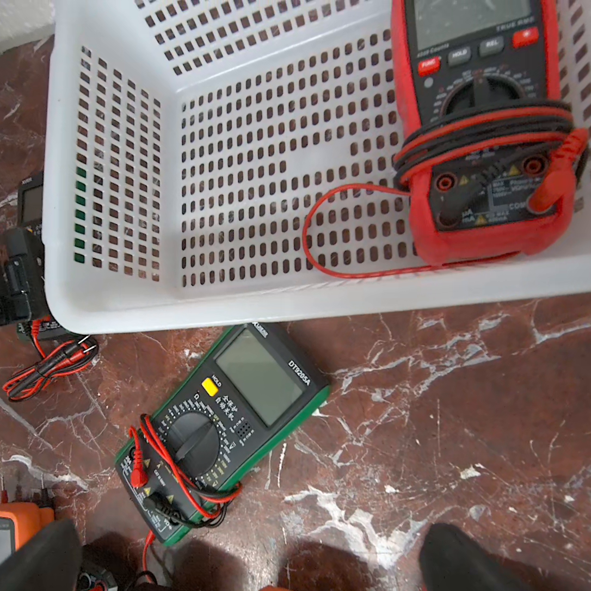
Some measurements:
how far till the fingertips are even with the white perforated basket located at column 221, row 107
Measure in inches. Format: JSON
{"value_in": 12.6}
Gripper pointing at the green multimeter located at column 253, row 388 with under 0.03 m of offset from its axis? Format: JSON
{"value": false}
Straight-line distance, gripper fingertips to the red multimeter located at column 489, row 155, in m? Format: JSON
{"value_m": 0.214}
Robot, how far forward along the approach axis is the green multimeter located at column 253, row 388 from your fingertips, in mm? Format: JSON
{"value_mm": 162}
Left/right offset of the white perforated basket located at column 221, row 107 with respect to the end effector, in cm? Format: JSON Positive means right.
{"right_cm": -2.6}
